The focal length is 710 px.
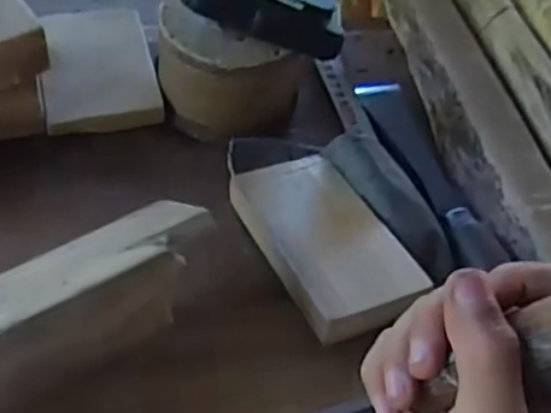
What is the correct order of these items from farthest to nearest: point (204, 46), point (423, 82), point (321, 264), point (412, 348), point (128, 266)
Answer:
point (423, 82) → point (204, 46) → point (321, 264) → point (128, 266) → point (412, 348)

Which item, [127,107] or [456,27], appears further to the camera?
[456,27]

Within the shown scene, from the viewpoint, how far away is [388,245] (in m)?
0.418

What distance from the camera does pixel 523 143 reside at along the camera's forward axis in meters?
0.499

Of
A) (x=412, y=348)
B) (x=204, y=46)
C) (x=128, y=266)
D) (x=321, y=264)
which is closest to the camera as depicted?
(x=412, y=348)

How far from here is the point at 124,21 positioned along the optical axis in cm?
54.7

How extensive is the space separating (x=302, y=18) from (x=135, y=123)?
0.136 metres

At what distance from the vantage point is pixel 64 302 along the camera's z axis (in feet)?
0.977

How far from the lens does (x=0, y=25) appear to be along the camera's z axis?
0.439 metres

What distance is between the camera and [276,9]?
1.479ft

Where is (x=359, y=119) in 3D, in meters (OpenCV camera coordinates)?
(0.061, -0.064, 0.527)

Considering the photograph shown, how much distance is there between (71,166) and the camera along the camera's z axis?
0.470 metres

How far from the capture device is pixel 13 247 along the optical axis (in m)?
0.423

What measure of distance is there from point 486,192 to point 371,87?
0.121m

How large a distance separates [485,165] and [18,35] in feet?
1.048

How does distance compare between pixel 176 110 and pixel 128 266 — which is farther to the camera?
pixel 176 110

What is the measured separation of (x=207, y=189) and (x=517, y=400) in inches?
11.30

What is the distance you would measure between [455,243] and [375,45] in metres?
0.223

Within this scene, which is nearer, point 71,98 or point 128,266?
point 128,266

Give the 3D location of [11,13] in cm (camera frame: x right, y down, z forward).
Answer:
(-17.5, -12.8, 44.9)

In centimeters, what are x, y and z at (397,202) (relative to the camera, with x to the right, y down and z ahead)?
(7.3, -0.2, 44.0)

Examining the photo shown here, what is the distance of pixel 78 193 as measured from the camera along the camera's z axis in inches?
18.02

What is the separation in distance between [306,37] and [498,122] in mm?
148
